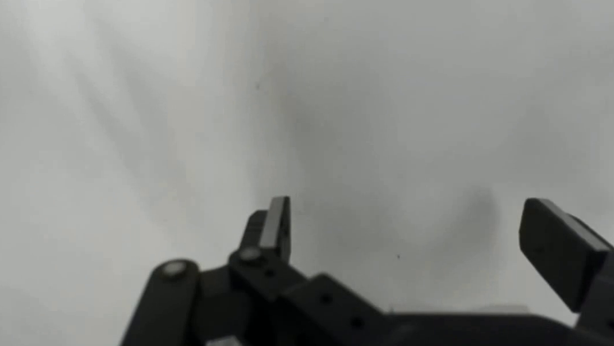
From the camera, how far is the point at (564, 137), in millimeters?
It's roughly 158 millimeters from the lens.

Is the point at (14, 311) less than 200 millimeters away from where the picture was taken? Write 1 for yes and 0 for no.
0

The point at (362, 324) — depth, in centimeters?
The camera is 8.5 centimeters from the point at (362, 324).

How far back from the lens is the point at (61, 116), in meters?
About 0.210 meters.

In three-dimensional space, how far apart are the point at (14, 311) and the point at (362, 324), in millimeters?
315 millimeters or so.

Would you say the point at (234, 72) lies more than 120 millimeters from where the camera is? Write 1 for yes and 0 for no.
1

